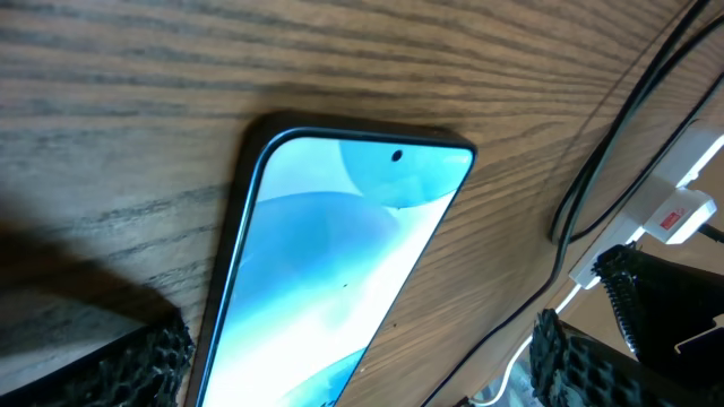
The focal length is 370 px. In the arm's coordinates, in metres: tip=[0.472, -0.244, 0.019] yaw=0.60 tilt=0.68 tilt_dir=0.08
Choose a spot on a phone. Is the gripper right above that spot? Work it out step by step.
Phone: at (345, 187)
Where the gripper would land: (318, 276)
Offset right in the picture ≈ 0.011 m
Offset up in the picture ≈ 0.030 m
Picture right, in the arm's axes = (cos(yaw), sin(yaw)) = (cos(0.60), sin(0.60)) = (0.825, 0.565)
Picture up, in the arm's axes = (-sin(yaw), cos(yaw)) = (-0.565, 0.825)
Move = offset right × picture right + offset up × picture up = 0.011 × (0.825, 0.565) + 0.030 × (-0.565, 0.825) = (-0.008, 0.031) m
New position = tip + move = (0.472, -0.244) + (-0.008, 0.031) = (0.464, -0.213) m
Distance to move = √((-0.008)² + 0.031²) = 0.032 m
Lined up (within 0.02 m)? 0.032 ≥ 0.02, so no
